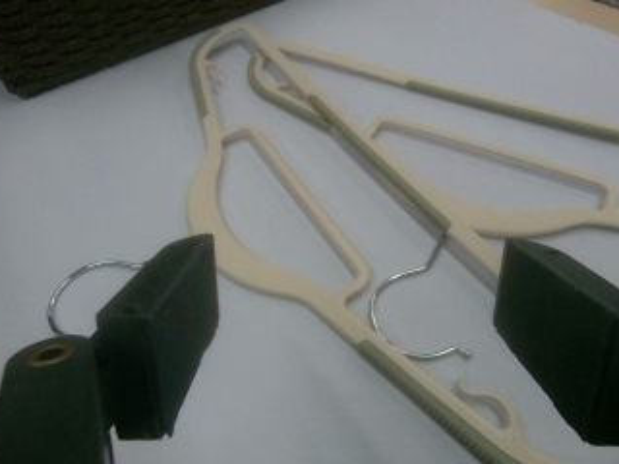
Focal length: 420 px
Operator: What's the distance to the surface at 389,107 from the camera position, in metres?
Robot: 0.309 m.
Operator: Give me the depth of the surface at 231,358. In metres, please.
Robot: 0.197 m.
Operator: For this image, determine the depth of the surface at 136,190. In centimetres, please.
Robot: 27.3 cm.
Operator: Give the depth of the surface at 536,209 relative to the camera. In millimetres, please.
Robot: 238 mm.
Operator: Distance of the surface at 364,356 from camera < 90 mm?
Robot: No.
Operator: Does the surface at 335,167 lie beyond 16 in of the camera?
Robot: No.
